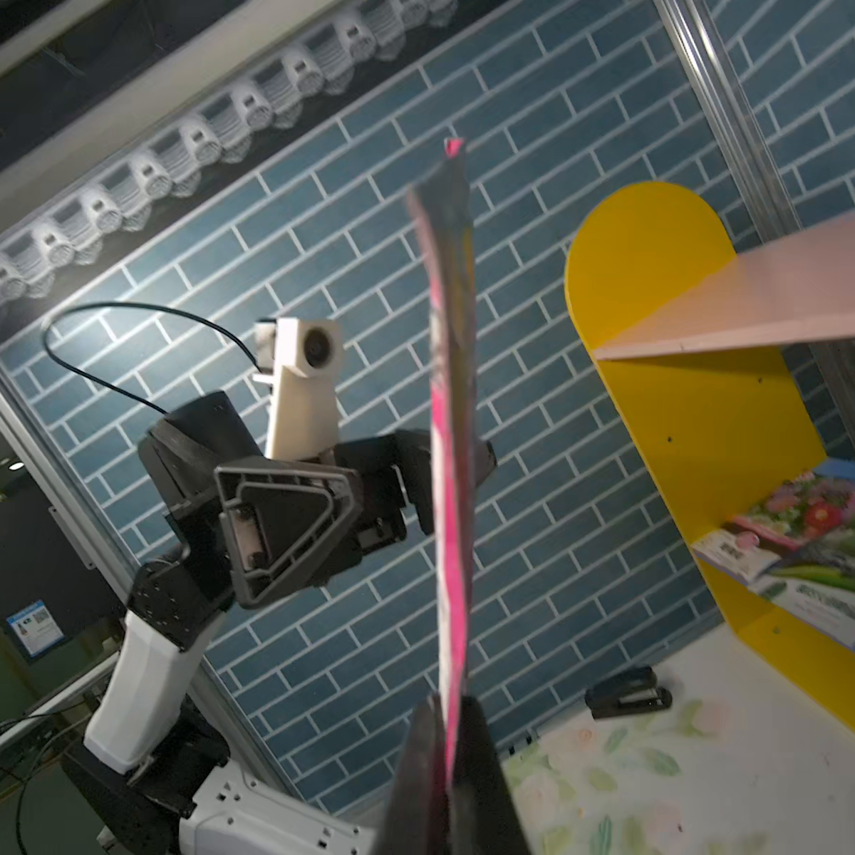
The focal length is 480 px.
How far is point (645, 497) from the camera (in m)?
0.712
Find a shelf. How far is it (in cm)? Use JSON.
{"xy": [707, 415], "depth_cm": 57.6}
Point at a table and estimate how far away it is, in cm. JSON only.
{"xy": [781, 739], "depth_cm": 49.5}
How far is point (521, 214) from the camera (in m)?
0.655
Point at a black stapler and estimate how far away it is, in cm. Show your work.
Pixel: (629, 692)
Edges: (584, 700), (660, 686)
Size in the image = √((660 - 584)² + (700 - 686)²) = 77 px
Real size ≈ 9.8 cm
Depth = focal length · real size / size in the image = 480 · 9.8 / 77 = 61.1 cm
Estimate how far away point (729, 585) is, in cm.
60.8
